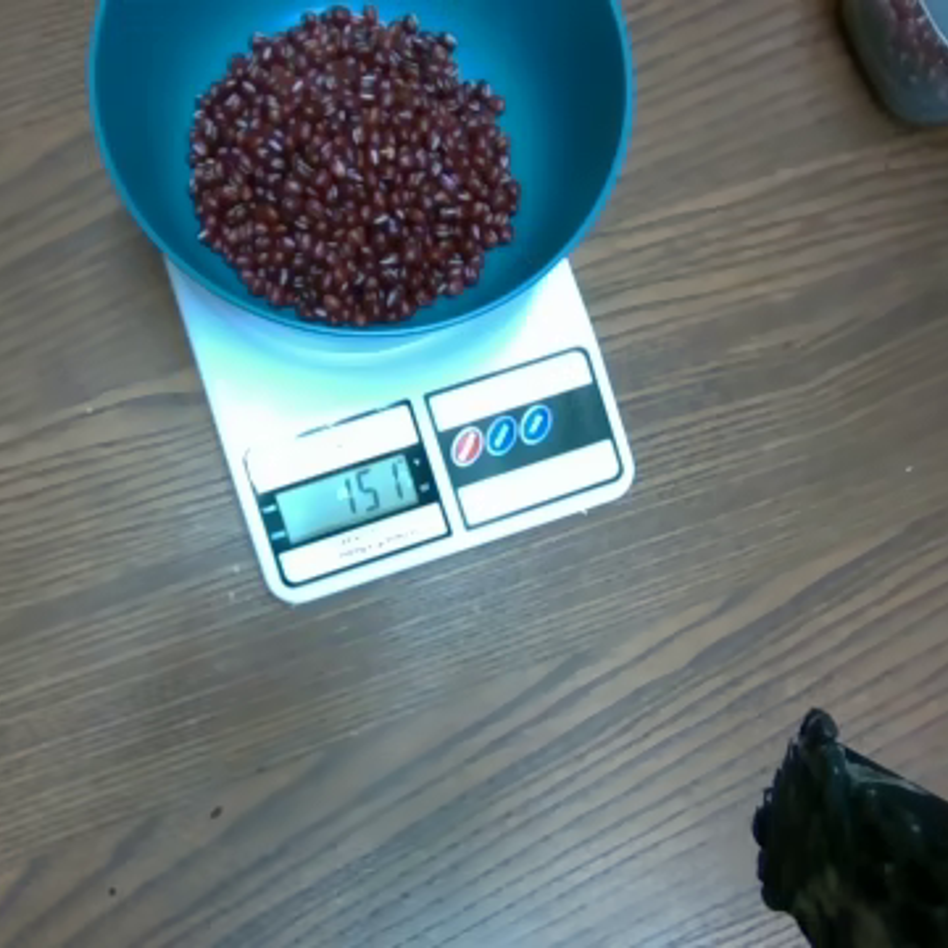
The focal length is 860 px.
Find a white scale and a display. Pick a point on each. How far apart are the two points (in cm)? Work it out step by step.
White scale: pixel (422, 443), depth: about 33.6 cm
Display: pixel (364, 491), depth: about 33.4 cm
Difference across the image: about 2.9 cm
Depth difference = 33.6 - 33.4 = 0.2 cm
Straight-line distance = sqrt(difference across the image^2 + depth difference^2) = sqrt(2.9^2 + 0.2^2) = 2.9 cm
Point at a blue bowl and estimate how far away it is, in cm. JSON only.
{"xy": [546, 48], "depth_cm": 30.7}
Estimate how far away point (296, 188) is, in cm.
30.2
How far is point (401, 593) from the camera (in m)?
0.348
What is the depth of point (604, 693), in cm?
34.9
